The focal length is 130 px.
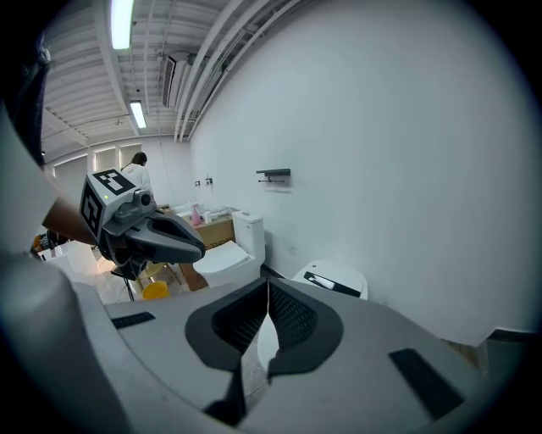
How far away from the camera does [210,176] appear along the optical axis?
227.9cm

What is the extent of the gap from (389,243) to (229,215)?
1.383 meters

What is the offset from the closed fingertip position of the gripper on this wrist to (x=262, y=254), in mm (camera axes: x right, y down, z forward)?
(-68, 273, 990)

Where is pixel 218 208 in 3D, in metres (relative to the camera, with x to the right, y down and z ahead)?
(-0.655, -0.108, 1.555)

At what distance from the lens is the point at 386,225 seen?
0.504 metres

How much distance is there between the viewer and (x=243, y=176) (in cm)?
137.4

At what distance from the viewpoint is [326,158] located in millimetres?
673

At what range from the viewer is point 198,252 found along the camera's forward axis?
0.151m

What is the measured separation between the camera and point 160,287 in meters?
0.799

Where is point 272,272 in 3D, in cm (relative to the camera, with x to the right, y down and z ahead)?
(1.7, 60.1, 133.6)

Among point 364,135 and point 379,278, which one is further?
point 379,278

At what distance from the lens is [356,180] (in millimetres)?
581

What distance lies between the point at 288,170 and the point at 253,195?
0.530m

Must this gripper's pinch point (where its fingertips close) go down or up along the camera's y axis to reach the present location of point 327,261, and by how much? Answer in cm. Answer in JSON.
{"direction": "down", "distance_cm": 22.2}

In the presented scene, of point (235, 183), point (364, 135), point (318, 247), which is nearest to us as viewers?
point (364, 135)

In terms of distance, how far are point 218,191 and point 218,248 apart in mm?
1219

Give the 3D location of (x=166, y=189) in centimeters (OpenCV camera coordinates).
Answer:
(-340.5, -91.5, 346.8)

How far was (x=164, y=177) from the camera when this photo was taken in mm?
3368

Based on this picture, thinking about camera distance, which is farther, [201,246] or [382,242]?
[382,242]

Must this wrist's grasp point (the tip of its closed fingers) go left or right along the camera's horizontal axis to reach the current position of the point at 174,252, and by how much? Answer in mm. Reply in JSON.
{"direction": "left", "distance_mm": 112}

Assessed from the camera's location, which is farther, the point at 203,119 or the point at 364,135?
the point at 203,119

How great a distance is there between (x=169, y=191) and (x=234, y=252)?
405.7 cm

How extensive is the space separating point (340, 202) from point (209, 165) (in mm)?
2373

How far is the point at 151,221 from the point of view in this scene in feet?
0.485

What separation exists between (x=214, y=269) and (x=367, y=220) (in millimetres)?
1034

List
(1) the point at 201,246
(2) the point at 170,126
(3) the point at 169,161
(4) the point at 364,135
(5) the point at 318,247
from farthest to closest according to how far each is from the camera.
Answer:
(3) the point at 169,161 > (2) the point at 170,126 > (5) the point at 318,247 > (4) the point at 364,135 > (1) the point at 201,246

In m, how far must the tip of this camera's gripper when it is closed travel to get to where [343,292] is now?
0.611
